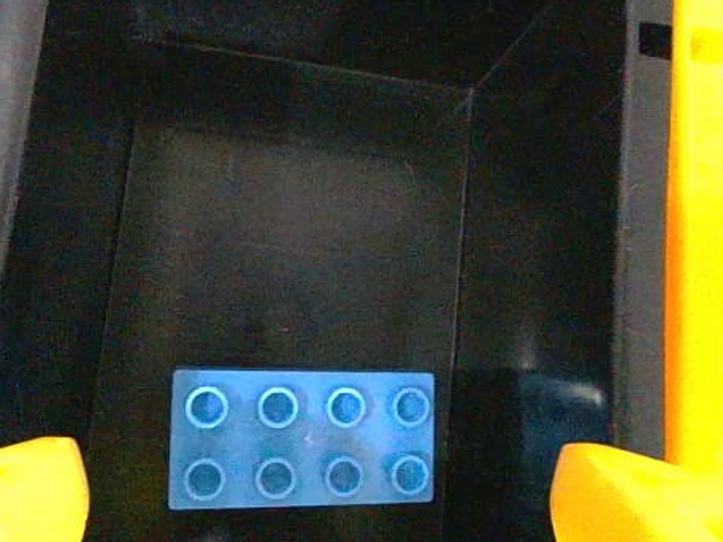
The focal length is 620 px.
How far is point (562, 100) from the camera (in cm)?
13.5
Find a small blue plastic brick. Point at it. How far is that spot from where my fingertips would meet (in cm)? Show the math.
Where the fingertips would meet: at (319, 476), depth ≈ 9.5 cm
Small blue plastic brick: at (260, 436), depth ≈ 14.7 cm
Ahead = object depth - fingertip depth = 14.7 - 9.5 = 5.2 cm
Right of the fingertips ≈ -1.3 cm
Down from the fingertips ≈ 0.7 cm
Straight-line distance = √(ahead² + right² + down²) = √(5.2² + (-1.3)² + 0.7²) = 5.4 cm
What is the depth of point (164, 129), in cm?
17.6
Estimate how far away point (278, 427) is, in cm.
14.7
